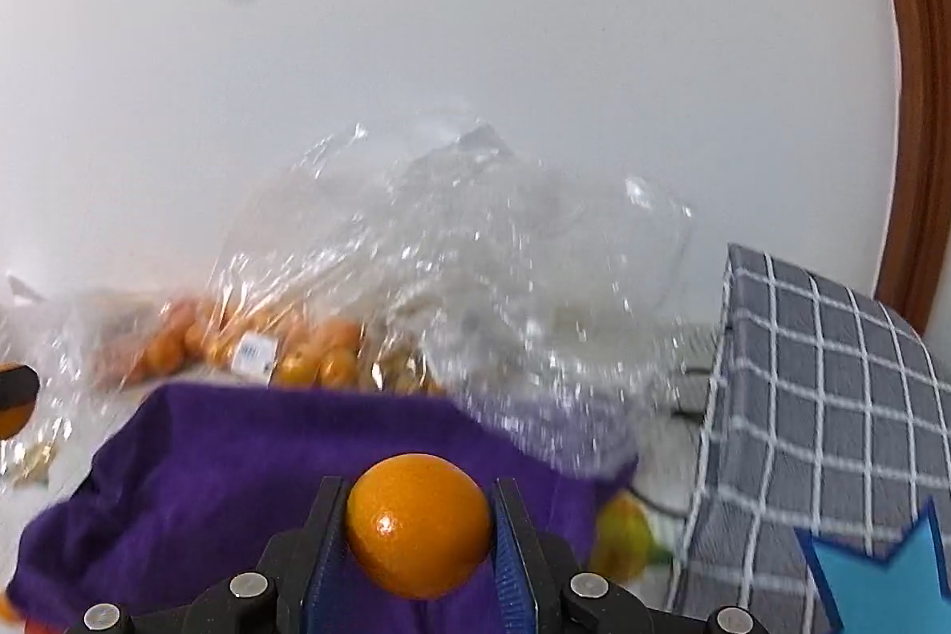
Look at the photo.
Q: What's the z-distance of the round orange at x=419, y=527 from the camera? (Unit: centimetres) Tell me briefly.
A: Seen from the camera, the round orange at x=419, y=527 lies at a depth of 10.0 cm.
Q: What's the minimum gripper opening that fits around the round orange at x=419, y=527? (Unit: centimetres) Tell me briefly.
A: The width of the round orange at x=419, y=527 is 3.1 cm.
